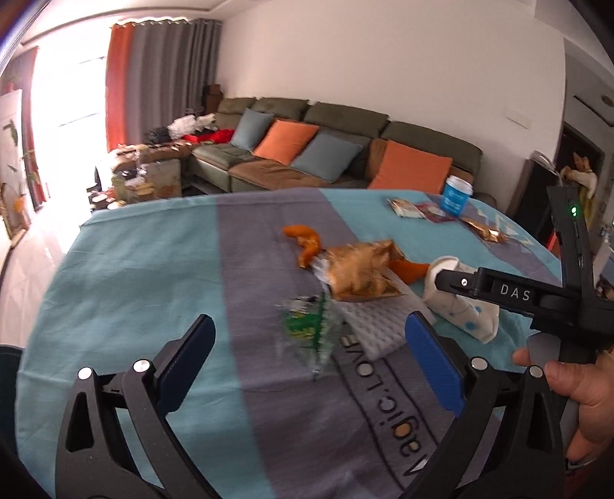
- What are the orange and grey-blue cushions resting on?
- The sofa
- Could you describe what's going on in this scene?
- A hand-held gripper with black fingers is pointed at a table in a living room, where wrappers, a crumpled cup and other small items are scattered. Behind the table, a long sofa with cushions runs along a pale wall. Bright light comes in on the left, beside orange and grey curtains.
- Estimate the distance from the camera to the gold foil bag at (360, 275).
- The estimated depth of the gold foil bag at (360, 275) from the camera is 18.5cm.
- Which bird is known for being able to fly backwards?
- The hummingbird
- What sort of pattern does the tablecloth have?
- Wide stripes
